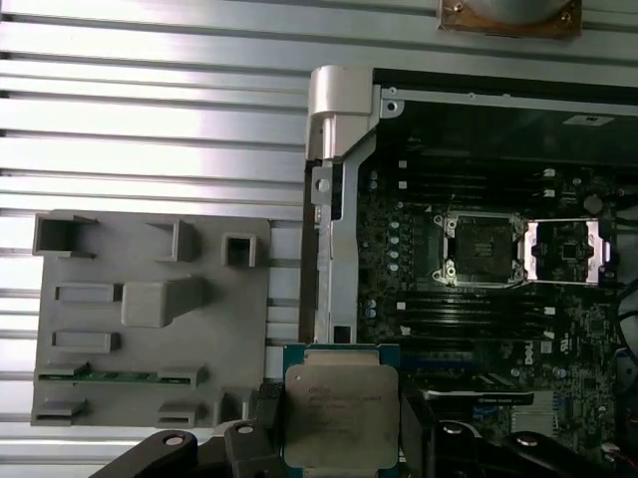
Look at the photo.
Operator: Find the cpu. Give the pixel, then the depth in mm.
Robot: (340, 417), 147 mm
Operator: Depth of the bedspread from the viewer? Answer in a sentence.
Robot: I can't see the bedspread here.
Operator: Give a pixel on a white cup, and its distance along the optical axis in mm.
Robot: I'd need a view that shows the white cup, and this one doesn't.
